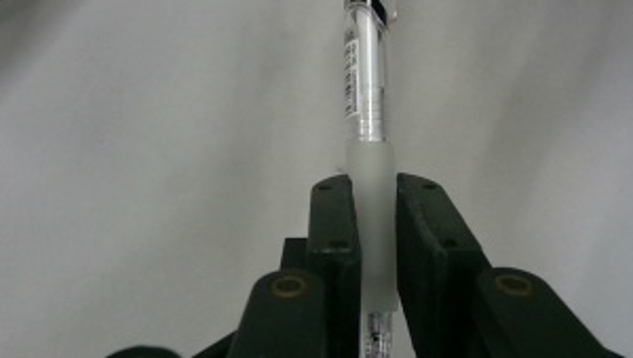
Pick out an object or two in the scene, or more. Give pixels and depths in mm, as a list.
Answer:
- pen (366, 64): 100 mm

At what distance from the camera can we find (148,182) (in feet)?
0.510

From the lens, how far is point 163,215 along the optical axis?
153mm

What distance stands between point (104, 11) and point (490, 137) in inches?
5.95

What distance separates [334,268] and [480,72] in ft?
0.461

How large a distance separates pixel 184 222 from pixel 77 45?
0.245ft

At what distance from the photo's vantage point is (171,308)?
5.76 inches

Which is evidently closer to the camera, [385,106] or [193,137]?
[385,106]

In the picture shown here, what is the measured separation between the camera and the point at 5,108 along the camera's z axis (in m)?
0.156

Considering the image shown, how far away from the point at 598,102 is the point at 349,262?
0.549 ft

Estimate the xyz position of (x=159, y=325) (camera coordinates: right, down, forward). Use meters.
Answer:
(-0.049, 0.046, 0.145)

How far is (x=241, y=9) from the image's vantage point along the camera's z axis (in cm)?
17.6

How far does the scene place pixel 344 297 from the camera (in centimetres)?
7.1

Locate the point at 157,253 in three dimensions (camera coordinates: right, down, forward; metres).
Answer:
(-0.051, 0.024, 0.150)

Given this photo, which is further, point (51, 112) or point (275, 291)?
point (51, 112)

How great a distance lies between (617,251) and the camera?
0.169m

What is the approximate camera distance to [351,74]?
102 mm
